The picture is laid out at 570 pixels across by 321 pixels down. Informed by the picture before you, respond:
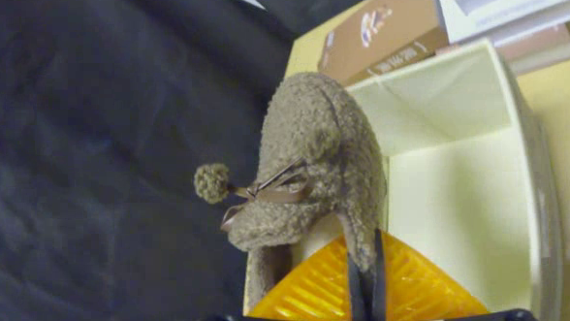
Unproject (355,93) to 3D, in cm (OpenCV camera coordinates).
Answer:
(5.9, -6.5, 25.9)

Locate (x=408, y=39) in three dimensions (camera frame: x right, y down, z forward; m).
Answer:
(0.151, -0.175, 0.350)

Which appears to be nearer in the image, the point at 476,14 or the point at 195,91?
the point at 476,14

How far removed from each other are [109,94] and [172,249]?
362mm

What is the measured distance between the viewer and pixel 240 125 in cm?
72.7

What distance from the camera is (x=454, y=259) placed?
0.924 ft

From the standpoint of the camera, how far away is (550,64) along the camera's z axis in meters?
0.250

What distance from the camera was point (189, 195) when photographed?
0.620m

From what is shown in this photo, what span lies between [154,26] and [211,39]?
159 millimetres

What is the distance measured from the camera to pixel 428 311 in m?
0.082

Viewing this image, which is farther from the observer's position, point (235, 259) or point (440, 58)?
point (235, 259)

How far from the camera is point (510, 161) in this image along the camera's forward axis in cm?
25.2

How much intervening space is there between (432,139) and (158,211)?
51.4cm

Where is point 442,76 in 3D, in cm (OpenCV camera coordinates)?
(11.4, -7.0, 20.4)

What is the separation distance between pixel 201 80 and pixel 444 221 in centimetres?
59.9

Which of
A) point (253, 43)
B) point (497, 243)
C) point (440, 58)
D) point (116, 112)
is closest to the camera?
point (440, 58)

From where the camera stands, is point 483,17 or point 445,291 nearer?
point 445,291

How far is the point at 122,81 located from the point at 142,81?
0.155ft

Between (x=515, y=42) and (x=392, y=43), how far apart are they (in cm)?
16.7

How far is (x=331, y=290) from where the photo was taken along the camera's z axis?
0.342 feet

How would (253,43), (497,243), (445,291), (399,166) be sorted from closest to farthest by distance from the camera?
(445,291) → (497,243) → (399,166) → (253,43)

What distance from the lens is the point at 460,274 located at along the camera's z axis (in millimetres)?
270

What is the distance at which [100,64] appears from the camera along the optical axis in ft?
1.834
